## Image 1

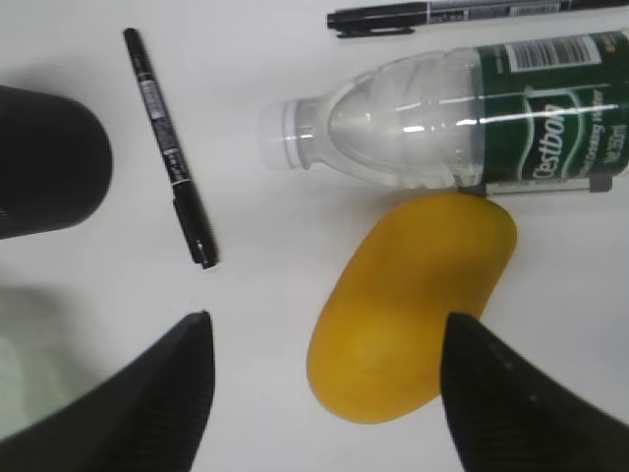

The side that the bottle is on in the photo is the right.
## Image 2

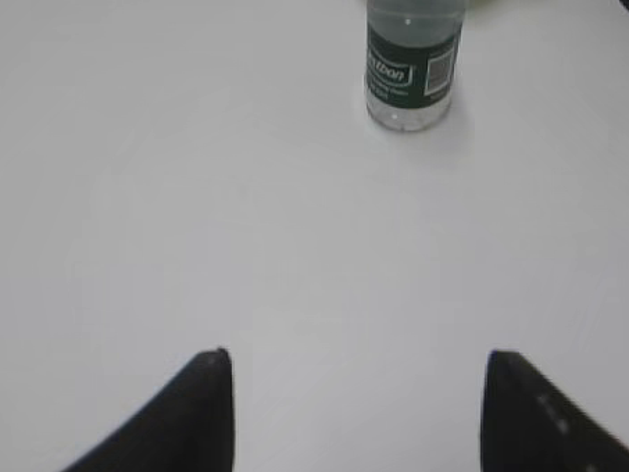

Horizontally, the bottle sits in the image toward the right.
